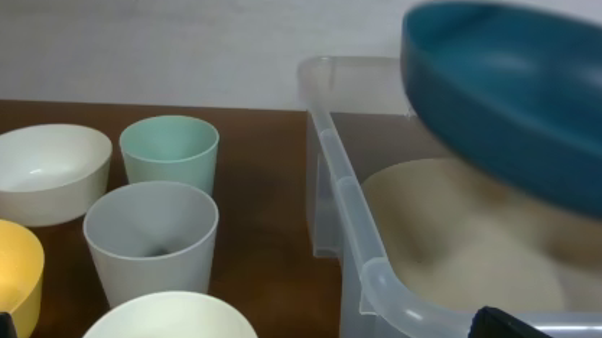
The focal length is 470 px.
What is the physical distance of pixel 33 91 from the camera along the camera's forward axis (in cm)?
59.9

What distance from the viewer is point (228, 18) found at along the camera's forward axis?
57.4cm

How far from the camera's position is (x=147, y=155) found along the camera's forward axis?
0.376 m

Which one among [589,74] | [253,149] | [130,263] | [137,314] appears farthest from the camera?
[253,149]

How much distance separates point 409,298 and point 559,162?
0.081 meters

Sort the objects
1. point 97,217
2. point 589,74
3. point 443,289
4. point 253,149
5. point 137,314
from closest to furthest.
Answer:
point 137,314 < point 97,217 < point 589,74 < point 443,289 < point 253,149

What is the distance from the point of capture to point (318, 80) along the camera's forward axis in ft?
1.239

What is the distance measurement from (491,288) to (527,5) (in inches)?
15.40

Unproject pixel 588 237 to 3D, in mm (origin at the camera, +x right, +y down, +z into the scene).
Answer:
(211, 51, 369)

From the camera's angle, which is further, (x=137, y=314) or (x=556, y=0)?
(x=556, y=0)

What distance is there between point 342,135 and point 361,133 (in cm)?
1.6

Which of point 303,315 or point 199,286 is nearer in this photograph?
point 199,286

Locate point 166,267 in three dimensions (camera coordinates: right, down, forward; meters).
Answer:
(-0.071, 0.052, 0.241)

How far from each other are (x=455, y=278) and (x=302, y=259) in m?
0.116

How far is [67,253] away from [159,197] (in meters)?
0.118

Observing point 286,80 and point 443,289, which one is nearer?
point 443,289

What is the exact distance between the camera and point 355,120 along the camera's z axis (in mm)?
408

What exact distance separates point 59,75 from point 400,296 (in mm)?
586

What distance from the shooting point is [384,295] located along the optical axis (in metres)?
0.154

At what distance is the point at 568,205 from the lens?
0.191m

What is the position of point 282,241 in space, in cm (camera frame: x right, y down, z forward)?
(-1.7, 6.1, 39.4)

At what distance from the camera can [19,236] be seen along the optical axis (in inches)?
11.79

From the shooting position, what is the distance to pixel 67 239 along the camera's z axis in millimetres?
365
